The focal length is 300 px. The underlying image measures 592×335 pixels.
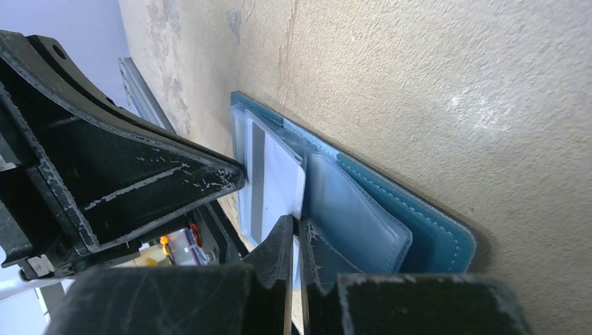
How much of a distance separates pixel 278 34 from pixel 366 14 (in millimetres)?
52

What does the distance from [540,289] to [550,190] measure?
27 millimetres

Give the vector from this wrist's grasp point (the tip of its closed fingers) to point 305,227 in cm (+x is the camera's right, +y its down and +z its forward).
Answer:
(0.3, -0.4, -2.7)

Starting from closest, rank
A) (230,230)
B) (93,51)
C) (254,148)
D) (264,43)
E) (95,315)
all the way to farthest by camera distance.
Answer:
(95,315), (264,43), (254,148), (230,230), (93,51)

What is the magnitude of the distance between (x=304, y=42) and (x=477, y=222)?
0.092 metres

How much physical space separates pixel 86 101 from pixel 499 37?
0.161 metres

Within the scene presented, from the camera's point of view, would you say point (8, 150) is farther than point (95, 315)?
Yes

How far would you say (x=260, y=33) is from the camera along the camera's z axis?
0.148 meters

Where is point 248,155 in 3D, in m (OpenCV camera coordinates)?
(-0.031, -0.009, 0.178)

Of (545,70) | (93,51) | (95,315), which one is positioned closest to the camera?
(95,315)

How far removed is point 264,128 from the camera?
154 millimetres

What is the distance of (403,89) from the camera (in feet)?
0.303

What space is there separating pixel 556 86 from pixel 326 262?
6.7 centimetres

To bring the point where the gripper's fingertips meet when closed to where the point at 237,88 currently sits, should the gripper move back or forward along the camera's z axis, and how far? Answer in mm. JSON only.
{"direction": "forward", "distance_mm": 39}

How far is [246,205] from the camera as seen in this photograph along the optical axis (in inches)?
7.93

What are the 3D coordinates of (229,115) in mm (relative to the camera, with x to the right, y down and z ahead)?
(-50, -39, 210)

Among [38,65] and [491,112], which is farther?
[38,65]

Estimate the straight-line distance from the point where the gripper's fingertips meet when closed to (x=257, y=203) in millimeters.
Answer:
45

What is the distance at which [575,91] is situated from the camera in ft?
0.199

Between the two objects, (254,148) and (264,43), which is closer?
(264,43)

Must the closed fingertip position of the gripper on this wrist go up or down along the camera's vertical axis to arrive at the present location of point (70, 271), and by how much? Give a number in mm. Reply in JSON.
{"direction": "down", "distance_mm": 67}

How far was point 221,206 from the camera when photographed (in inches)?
11.66

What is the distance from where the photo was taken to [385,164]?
10.8 cm

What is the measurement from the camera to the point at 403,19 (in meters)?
0.086

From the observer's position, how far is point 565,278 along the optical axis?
0.236 ft

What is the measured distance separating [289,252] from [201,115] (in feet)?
0.651

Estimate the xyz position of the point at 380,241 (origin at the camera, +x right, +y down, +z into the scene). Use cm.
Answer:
(2.8, 2.5, 11.0)
